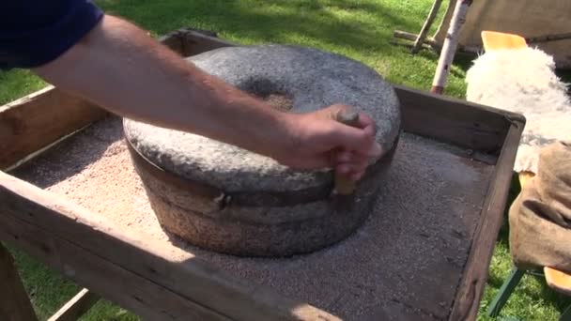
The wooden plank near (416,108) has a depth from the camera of 5.1 ft.
